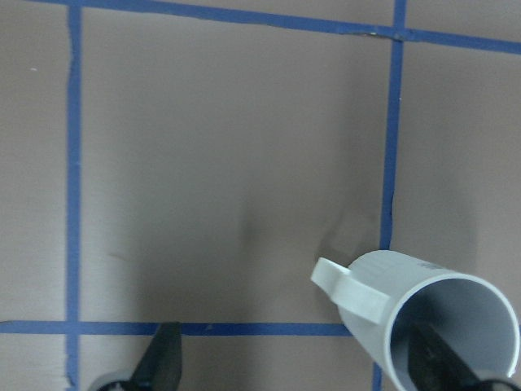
required lateral move for the cup at (469, 314): right
the cup at (469, 314) depth along approach from the gripper tips (millimetres): 87
